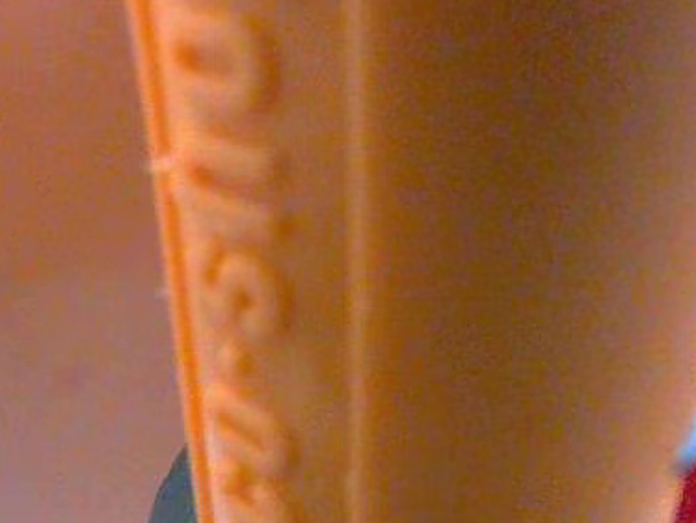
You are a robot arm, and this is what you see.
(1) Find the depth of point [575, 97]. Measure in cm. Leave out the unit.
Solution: 4.6
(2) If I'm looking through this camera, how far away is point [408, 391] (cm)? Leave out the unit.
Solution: 5.5
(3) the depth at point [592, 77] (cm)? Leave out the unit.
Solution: 4.6
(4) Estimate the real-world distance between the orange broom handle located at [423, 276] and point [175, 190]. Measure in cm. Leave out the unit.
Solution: 2.0
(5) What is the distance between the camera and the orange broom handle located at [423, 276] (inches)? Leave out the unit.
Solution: 2.0
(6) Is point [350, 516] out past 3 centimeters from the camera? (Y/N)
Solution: Y
